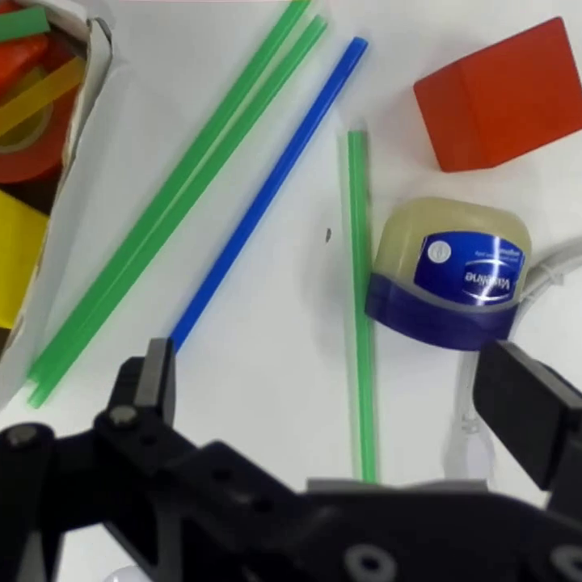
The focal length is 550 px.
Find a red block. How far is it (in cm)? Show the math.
Pixel: (513, 97)
Edges: (482, 49), (526, 153)
Apparent size = √((526 - 482)² + (153 - 49)²) = 113 px
Actual size ≈ 4.9 cm
Distance = focal length × actual size / apparent size = 550 × 4.9 / 113 = 23.8 cm
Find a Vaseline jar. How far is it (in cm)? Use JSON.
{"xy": [453, 276], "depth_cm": 26.0}
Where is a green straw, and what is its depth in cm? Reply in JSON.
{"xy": [360, 364], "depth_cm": 31.0}
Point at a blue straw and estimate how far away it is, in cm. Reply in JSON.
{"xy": [263, 203], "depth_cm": 29.1}
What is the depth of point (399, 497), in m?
0.09
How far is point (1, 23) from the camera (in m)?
0.18
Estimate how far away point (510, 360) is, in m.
0.14
